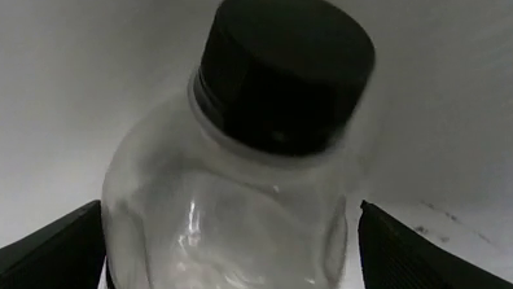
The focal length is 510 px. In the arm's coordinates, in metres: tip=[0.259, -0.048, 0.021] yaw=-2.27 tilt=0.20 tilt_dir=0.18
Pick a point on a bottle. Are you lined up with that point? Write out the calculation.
Bottle: at (224, 228)
Where the gripper would land: (231, 215)
Offset right in the picture ~ 0.005 m
Offset up in the picture ~ 0.030 m, after correcting for the viewing angle (in raw pixels, the point is below the landing spot)
Picture right, in the arm's axes = (cos(yaw), sin(yaw)) = (cos(-2.27), sin(-2.27)) = (-0.644, -0.765)
Picture up, in the arm's axes = (-sin(yaw), cos(yaw)) = (0.765, -0.644)
Move = offset right * picture right + offset up * picture up = 0.005 * (-0.644, -0.765) + 0.030 * (0.765, -0.644) = (0.020, -0.023) m
New position = tip + move = (0.259, -0.048) + (0.020, -0.023) = (0.279, -0.071) m
Distance to move = sqrt(0.020**2 + (-0.023)**2) = 0.030 m
Lined up (within 0.02 m)? 0.030 >= 0.02, so no
